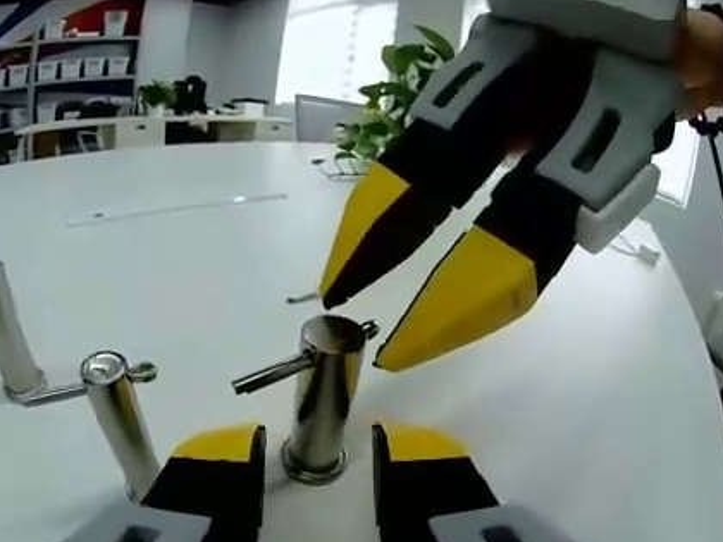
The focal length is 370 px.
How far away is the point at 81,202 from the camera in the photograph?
13.79 inches

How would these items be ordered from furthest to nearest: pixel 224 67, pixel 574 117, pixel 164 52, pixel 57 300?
pixel 224 67, pixel 164 52, pixel 57 300, pixel 574 117

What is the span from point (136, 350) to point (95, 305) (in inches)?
2.31

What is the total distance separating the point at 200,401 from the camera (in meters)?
0.144

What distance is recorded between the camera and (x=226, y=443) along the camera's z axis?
0.085 metres

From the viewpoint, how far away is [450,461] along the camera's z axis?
0.266 feet

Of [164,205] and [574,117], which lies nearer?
[574,117]

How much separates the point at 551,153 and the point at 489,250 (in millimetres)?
34

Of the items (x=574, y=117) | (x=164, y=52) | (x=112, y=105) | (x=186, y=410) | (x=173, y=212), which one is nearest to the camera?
(x=574, y=117)

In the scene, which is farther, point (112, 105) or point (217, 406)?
point (112, 105)

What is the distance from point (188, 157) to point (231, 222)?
1.485 ft

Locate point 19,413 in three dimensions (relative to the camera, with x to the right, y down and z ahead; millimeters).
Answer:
(-148, 66, 98)

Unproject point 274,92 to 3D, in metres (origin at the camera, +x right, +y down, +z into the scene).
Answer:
(-1.074, -2.342, 4.250)

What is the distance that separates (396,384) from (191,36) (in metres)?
6.180

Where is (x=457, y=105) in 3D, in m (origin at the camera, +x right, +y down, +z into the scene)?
(0.032, -0.053, 0.108)

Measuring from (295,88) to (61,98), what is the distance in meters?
3.236

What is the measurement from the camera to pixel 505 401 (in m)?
0.181

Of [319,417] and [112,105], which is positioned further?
[112,105]

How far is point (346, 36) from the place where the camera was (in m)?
3.274

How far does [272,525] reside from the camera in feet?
0.328

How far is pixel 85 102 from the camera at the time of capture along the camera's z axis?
3.476 metres

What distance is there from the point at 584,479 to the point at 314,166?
73.0cm

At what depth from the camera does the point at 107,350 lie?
0.510 ft
